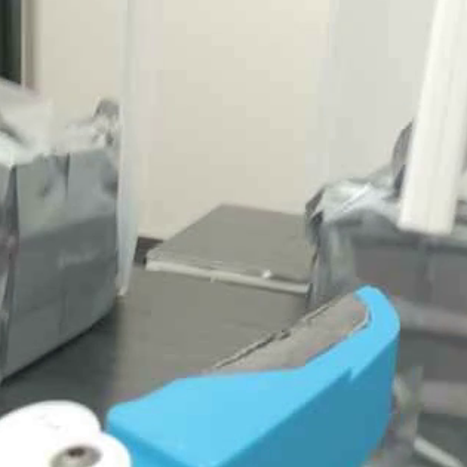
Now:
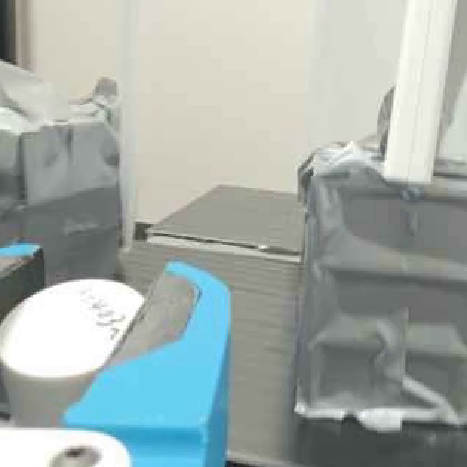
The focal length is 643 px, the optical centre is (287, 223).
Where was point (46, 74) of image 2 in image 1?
[48, 87]
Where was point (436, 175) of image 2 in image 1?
[456, 224]
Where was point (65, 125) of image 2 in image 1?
[62, 154]
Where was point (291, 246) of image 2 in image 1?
[296, 274]
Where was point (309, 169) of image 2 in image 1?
[318, 212]
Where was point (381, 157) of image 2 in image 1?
[396, 199]
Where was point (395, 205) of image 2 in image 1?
[411, 254]
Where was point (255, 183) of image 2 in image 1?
[260, 196]
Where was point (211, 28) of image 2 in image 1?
[219, 39]
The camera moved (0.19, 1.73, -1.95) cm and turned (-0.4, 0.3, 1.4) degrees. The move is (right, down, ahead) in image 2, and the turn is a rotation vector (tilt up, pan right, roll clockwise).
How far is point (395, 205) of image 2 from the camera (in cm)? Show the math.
Match in image 1: (411, 254)
Lens distortion: small
Corrected for the turn = (411, 254) rotated by (0.4, -0.3, -1.4) degrees = (408, 246)
Disparity in y = 246 - 205 = 41 px
Pixels from centre = 246 - 223 = 23 px
Depth = (focal length · move down - pixels from centre · move ahead) / disparity = (643 · 1.73 - 23 · (-1.95)) / 41 = (1112.39 - (-44.85)) / 41 = 1157.24 / 41 = 28.2 cm
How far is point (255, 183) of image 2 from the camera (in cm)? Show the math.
Match in image 1: (260, 196)
Lens distortion: small
Corrected for the turn = (260, 196) rotated by (0.4, -0.3, -1.4) degrees = (256, 192)
Disparity in y = 192 - 183 = 9 px, too small to triangulate
Depth by eye ≈ 113.5 cm
